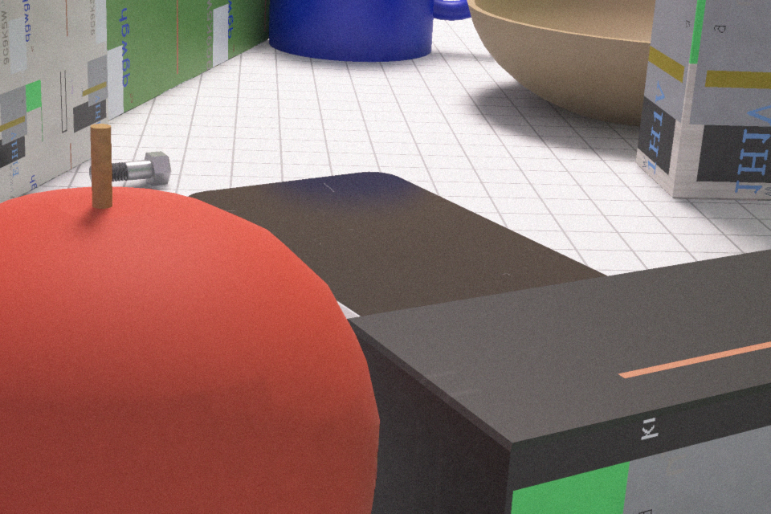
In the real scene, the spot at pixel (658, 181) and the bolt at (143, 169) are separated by 169 mm, point to point.
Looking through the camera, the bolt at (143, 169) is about 395 mm away.
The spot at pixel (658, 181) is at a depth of 429 mm.
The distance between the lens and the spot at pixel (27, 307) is 141 mm.
